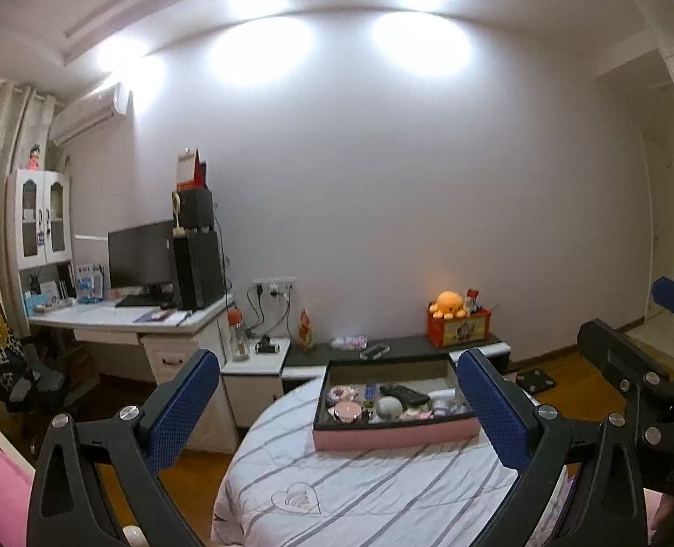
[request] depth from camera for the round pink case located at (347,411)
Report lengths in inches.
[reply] 16.8 inches
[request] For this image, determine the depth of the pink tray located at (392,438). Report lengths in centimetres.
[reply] 40.9 centimetres
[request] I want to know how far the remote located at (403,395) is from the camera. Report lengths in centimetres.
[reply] 49.4 centimetres
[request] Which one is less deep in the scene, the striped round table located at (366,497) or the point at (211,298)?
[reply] the striped round table located at (366,497)
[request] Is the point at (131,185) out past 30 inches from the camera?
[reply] yes
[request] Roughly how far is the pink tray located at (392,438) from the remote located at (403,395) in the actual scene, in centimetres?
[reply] 10.1 centimetres
